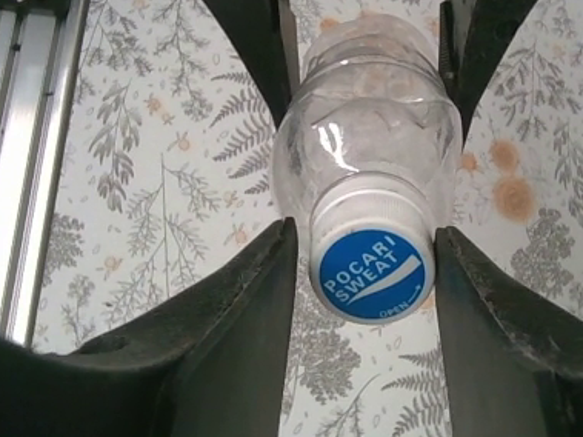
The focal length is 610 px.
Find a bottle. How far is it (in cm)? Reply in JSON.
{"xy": [369, 140], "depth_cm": 16.3}
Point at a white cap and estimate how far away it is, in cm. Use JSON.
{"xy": [373, 259], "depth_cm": 13.5}
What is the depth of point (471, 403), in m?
0.095
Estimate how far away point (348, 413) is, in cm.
45.2
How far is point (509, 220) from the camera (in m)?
0.541
